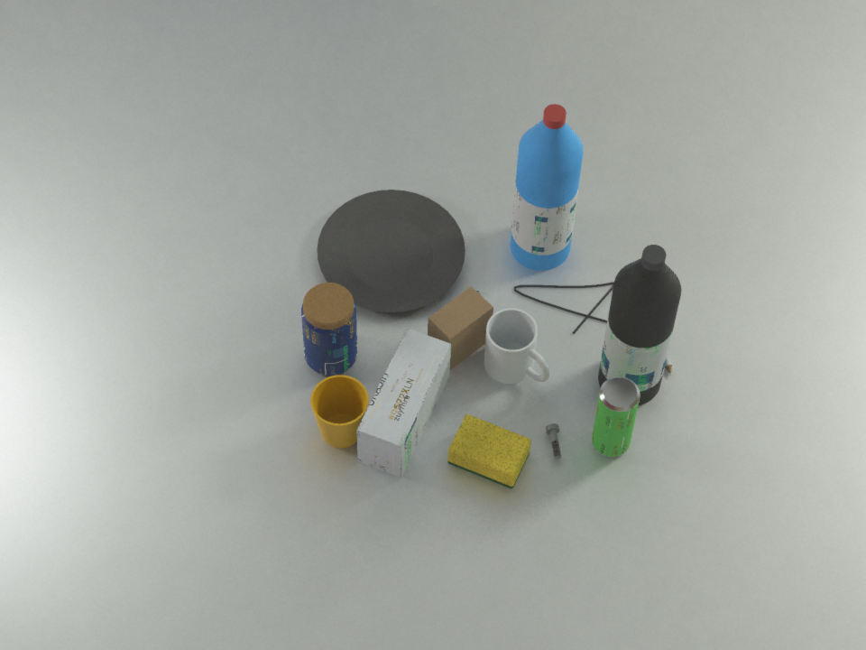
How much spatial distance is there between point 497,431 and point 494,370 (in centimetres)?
10.6

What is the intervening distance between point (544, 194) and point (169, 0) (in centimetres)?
77.9

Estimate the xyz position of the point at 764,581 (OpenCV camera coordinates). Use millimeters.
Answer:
(436, 338, 2624)

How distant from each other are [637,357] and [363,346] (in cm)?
40.1

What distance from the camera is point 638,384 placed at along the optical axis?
106.68 inches

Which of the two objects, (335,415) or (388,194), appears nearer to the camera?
(335,415)

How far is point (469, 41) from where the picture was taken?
3.102 metres

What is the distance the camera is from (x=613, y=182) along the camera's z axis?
2964 millimetres

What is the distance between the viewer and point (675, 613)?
2.598 m

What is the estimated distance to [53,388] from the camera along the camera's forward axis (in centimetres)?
276.0

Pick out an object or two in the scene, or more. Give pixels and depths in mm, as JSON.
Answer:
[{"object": "bottle", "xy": [640, 322], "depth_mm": 2578}]

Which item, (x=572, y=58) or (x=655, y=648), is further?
(x=572, y=58)

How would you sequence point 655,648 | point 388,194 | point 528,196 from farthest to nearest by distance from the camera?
point 388,194 → point 528,196 → point 655,648

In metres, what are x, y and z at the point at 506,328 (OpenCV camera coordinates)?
(0.103, 0.004, 2.779)

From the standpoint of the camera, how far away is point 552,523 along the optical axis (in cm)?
266.4

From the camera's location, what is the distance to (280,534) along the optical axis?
2.648 m

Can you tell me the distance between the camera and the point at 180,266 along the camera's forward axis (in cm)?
287.1

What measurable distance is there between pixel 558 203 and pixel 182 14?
2.468 feet
